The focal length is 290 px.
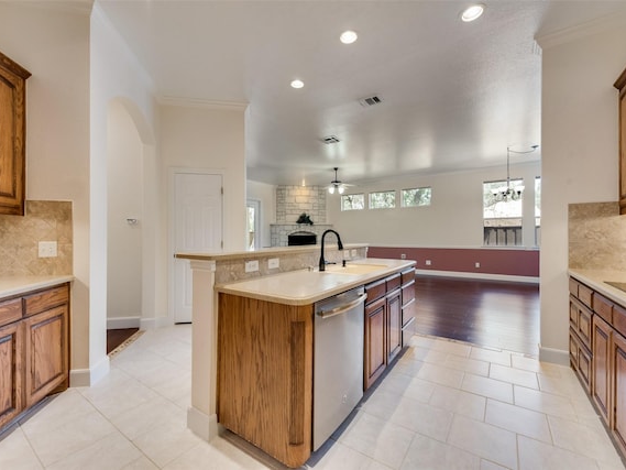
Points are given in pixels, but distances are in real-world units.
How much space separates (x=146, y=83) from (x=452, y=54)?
10.1 ft

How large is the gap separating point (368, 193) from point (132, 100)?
7127 mm

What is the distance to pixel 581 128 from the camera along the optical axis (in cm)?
236

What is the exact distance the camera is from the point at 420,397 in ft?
6.74

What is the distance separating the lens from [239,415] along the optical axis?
5.15 ft

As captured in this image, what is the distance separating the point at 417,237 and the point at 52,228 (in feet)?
25.3

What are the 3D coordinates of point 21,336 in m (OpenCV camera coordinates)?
(-1.75, 0.61, 1.71)

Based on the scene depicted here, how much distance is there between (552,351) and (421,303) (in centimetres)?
235

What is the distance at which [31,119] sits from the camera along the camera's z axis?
2084 millimetres

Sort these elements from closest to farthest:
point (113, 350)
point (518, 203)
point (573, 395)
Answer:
point (573, 395) < point (113, 350) < point (518, 203)

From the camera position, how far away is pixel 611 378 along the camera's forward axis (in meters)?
1.53

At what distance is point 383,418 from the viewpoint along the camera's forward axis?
1.82 m

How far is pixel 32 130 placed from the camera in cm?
209

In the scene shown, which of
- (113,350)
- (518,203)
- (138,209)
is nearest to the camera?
(113,350)

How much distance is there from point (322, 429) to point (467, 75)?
3.38 m

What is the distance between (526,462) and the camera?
146 cm

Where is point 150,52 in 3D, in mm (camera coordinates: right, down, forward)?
(-1495, -1677, 2622)

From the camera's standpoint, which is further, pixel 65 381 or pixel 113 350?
pixel 113 350

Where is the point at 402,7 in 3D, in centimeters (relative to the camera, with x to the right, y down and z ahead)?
(64, -163, 205)

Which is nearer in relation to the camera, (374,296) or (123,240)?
(374,296)

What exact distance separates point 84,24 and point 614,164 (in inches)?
167

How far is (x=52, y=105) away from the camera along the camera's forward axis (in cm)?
211

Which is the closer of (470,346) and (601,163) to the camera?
(601,163)
